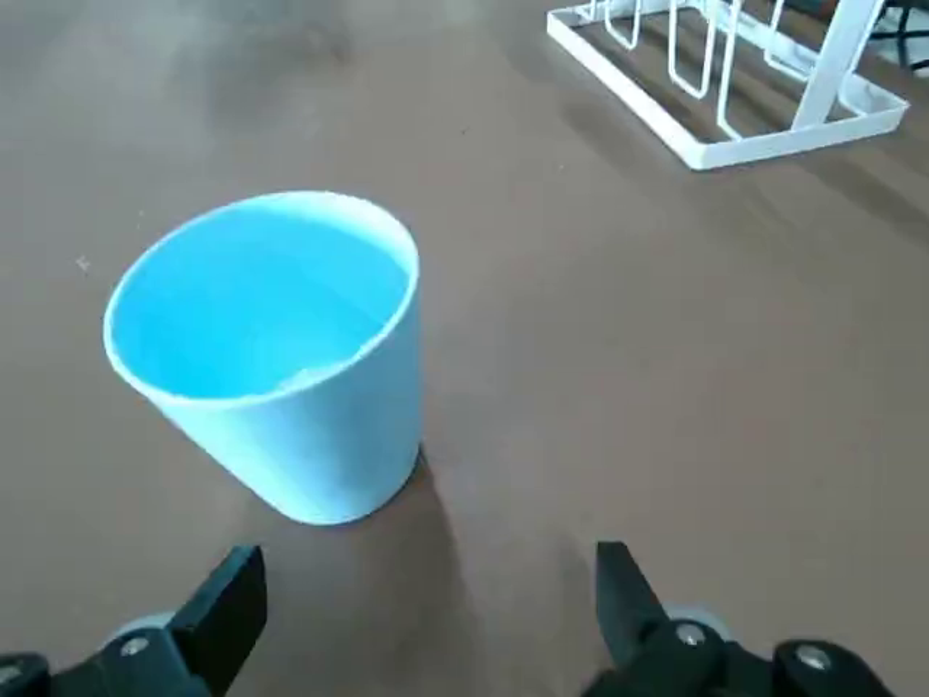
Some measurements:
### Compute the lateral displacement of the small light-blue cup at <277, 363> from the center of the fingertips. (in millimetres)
58mm left

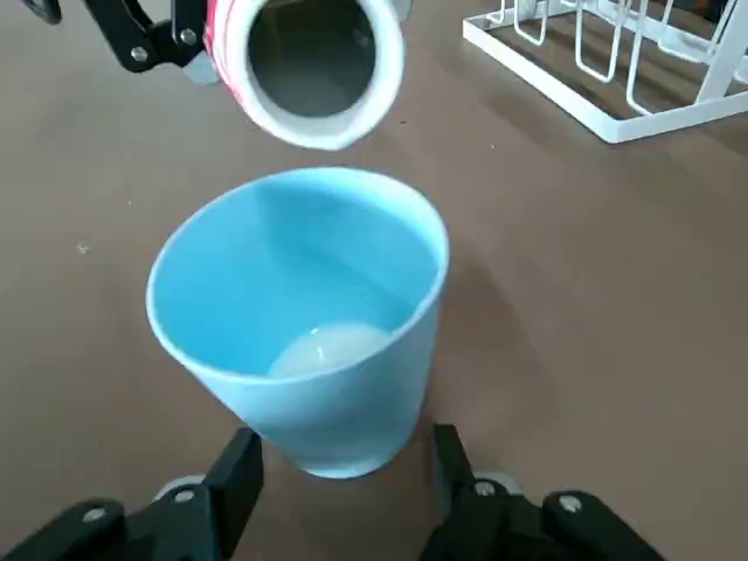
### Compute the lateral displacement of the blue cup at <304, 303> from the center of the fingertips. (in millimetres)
17mm left

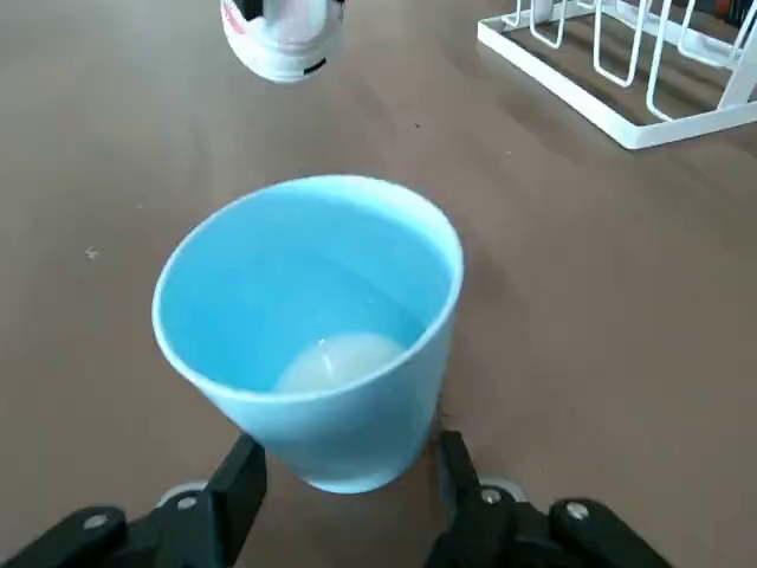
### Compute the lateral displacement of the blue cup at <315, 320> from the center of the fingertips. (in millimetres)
15mm left

